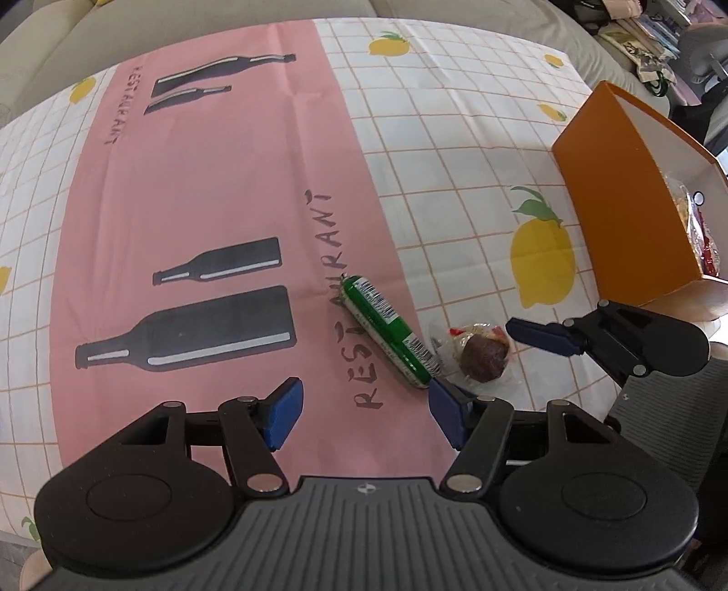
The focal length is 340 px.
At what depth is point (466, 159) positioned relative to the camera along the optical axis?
29.1 cm

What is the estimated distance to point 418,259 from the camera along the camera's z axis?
0.250 m

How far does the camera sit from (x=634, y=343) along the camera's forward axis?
0.464 ft

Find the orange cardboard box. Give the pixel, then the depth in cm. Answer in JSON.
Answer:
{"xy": [623, 205], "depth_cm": 22.8}

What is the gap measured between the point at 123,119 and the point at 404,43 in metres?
0.363

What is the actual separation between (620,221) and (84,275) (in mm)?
462

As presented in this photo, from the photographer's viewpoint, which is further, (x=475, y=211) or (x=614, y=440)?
(x=475, y=211)

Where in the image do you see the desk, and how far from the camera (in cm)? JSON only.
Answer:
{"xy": [455, 137], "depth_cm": 30.0}

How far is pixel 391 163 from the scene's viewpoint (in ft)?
0.906

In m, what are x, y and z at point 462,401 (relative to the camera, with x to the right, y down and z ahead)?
(0.033, 0.032, 0.109)

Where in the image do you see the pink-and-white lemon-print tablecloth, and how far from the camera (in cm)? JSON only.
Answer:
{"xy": [409, 150], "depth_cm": 28.5}

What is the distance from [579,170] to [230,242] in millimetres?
338

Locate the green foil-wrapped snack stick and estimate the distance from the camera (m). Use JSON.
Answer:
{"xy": [389, 332], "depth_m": 0.206}

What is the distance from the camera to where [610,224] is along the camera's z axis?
24.8 cm

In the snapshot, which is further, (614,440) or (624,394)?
(624,394)

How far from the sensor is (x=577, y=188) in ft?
0.950

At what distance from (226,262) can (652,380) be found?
10.62 inches

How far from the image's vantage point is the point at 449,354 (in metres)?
0.231

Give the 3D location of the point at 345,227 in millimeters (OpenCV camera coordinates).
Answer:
(-16, -58, 250)

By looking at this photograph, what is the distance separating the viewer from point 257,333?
0.216 m
